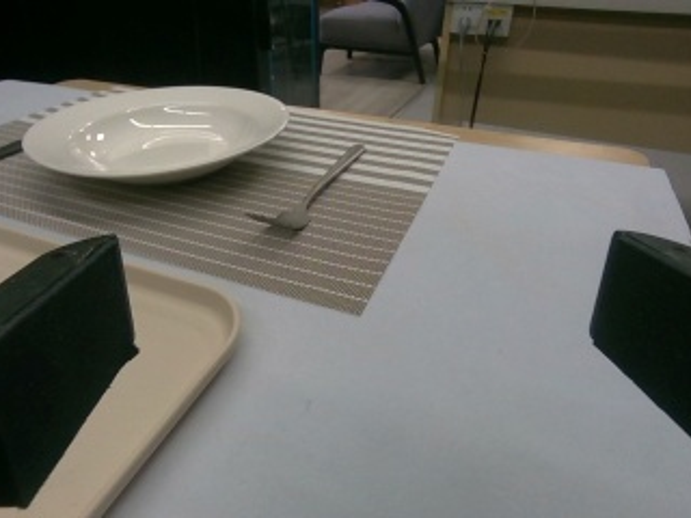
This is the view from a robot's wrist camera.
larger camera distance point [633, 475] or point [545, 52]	point [545, 52]
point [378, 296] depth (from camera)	260 mm
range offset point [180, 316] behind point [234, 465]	63 mm
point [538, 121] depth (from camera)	1463 mm
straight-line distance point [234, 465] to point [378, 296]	118 mm
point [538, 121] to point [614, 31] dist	293 mm
